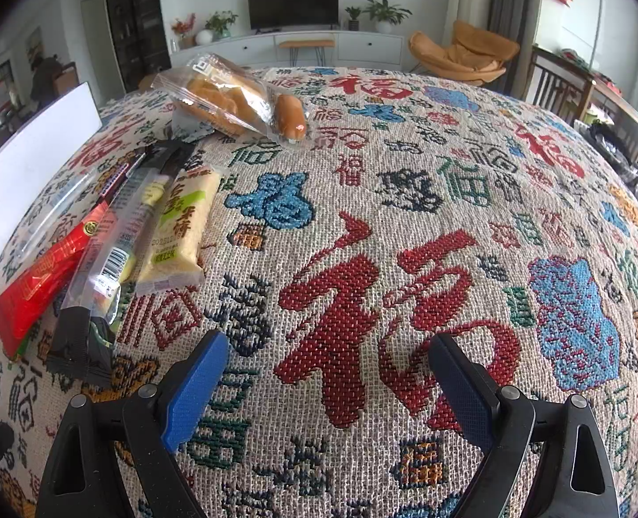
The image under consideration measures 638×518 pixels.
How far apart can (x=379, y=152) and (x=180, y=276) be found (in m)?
0.17

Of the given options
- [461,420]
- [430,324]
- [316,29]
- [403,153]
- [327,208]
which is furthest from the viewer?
[316,29]

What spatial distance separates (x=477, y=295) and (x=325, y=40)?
2.60 metres

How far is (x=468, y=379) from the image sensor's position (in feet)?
0.24

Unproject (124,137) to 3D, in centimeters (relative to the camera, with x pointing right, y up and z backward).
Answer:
(-26.8, 16.7, -27.8)

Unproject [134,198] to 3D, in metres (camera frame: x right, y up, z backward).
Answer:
(-0.131, 0.043, -0.158)

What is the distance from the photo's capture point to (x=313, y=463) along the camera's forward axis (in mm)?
83

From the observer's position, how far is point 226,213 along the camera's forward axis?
0.545ft

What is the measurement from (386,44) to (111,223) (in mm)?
2702

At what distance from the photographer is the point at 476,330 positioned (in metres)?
0.12

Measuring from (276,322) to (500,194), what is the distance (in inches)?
7.33

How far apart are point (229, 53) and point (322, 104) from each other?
2680 mm

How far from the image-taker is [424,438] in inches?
3.41

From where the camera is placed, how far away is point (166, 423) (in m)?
0.06

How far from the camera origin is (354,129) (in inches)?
9.10

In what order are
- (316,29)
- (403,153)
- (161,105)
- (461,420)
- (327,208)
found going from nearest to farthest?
(461,420) < (327,208) < (403,153) < (161,105) < (316,29)

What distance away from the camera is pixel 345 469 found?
81mm

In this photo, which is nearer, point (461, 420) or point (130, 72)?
point (461, 420)

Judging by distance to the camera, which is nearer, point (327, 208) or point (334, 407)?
point (334, 407)

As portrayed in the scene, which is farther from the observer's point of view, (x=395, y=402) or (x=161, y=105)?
(x=161, y=105)

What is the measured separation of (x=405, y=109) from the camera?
0.27 meters

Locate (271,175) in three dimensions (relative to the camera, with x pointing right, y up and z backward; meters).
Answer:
(-0.035, 0.060, -0.189)

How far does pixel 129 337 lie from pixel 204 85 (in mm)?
184
